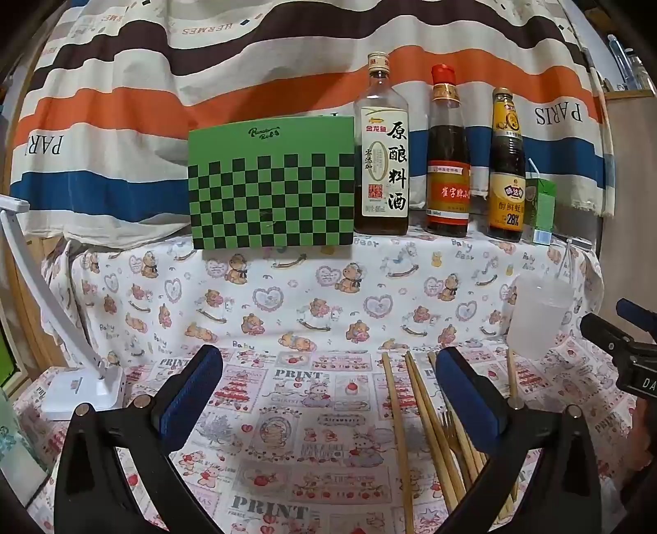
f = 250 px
depth of pixel [373, 416] Answer: 21.0 cm.
Quick check: how far is pixel [282, 68] from pixel [373, 416]? Answer: 42.7 cm.
What is the direct line distance between pixel [306, 311] and pixel [443, 102]? Answer: 34.2 cm.
Where along the depth axis is pixel [405, 95], counting from the camera? Answer: 27.6 cm.
camera to pixel [443, 102] distance pls Answer: 26.2 cm.
